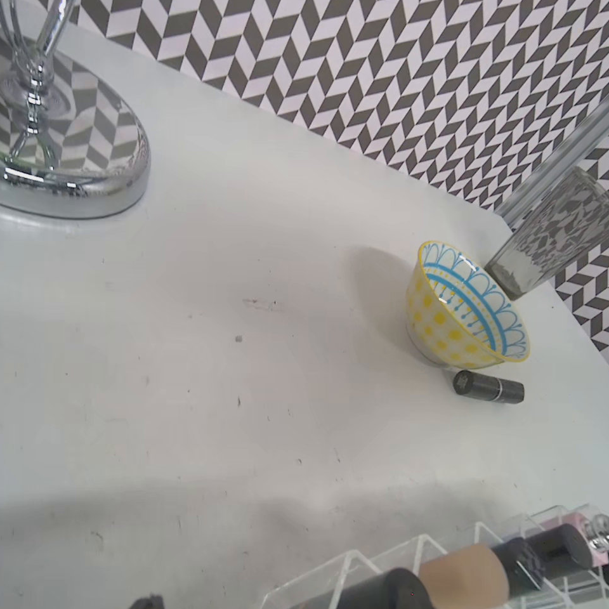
**Question:** Is the patterned bowl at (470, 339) beyond where the jaws end up after a 16 cm advance along their pointing direction?
**Answer:** yes

**Question:** How far laterally do the gripper fingers have to travel to be aligned with the patterned bowl, in centimetres? Positive means left.
**Answer:** -15.4

